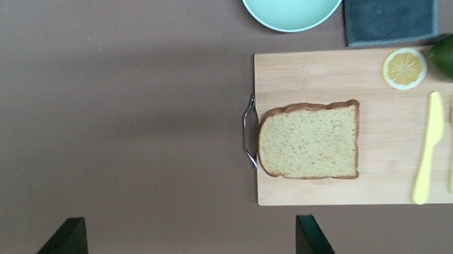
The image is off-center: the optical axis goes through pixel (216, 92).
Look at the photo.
**Question:** Where does the slice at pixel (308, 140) lie, in cm, relative to the point between the gripper's closed fingertips? Use camera axes x right, y up, z backward.
**Answer:** (14.5, -1.1, -35.0)

